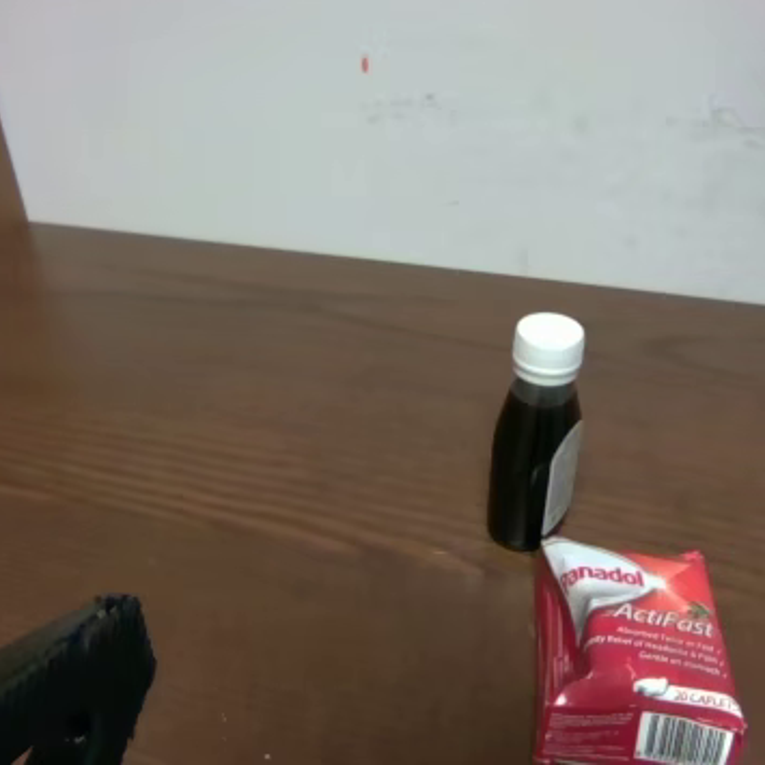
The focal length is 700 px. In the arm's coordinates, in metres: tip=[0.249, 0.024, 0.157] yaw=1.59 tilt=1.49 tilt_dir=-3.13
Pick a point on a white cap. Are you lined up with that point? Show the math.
White cap: at (548, 345)
Going straight down, the gripper lands: below the image
Gap right in the image ≈ 0.039 m
Gap up in the image ≈ 0.193 m
Image right, in the arm's axes = (cos(yaw), sin(yaw)) = (cos(1.59), sin(1.59)) = (-0.019, 1.000)
Image up, in the arm's axes = (-sin(yaw), cos(yaw)) = (-1.000, -0.019)
Move = gap right × image right + gap up × image up = 0.039 × (-0.019, 1.000) + 0.193 × (-1.000, -0.019) = (-0.194, 0.035) m
New position = tip + move = (0.249, 0.024) + (-0.194, 0.035) = (0.055, 0.059) m
Distance to move = √((-0.194)² + 0.035²) = 0.197 m
Lined up (within 0.02 m)? 0.197 ≥ 0.02, so no
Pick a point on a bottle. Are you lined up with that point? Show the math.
Bottle: at (537, 434)
Going straight down, the gripper lands: below the image
Gap right in the image ≈ 0.040 m
Gap up in the image ≈ 0.189 m
Image right, in the arm's axes = (cos(yaw), sin(yaw)) = (cos(1.59), sin(1.59)) = (-0.019, 1.000)
Image up, in the arm's axes = (-sin(yaw), cos(yaw)) = (-1.000, -0.019)
Move = gap right × image right + gap up × image up = 0.040 × (-0.019, 1.000) + 0.189 × (-1.000, -0.019) = (-0.190, 0.036) m
New position = tip + move = (0.249, 0.024) + (-0.190, 0.036) = (0.059, 0.060) m
Distance to move = √((-0.190)² + 0.036²) = 0.193 m
Lined up (within 0.02 m)? 0.193 ≥ 0.02, so no
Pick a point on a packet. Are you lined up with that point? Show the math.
Packet: at (634, 675)
Going straight down, the gripper lands: below the image
Gap right in the image ≈ 0.068 m
Gap up in the image ≈ 0.089 m
Image right, in the arm's axes = (cos(yaw), sin(yaw)) = (cos(1.59), sin(1.59)) = (-0.019, 1.000)
Image up, in the arm's axes = (-sin(yaw), cos(yaw)) = (-1.000, -0.019)
Move = gap right × image right + gap up × image up = 0.068 × (-0.019, 1.000) + 0.089 × (-1.000, -0.019) = (-0.090, 0.066) m
New position = tip + move = (0.249, 0.024) + (-0.090, 0.066) = (0.159, 0.090) m
Distance to move = √((-0.090)² + 0.066²) = 0.112 m
Lined up (within 0.02 m)? 0.112 ≥ 0.02, so no
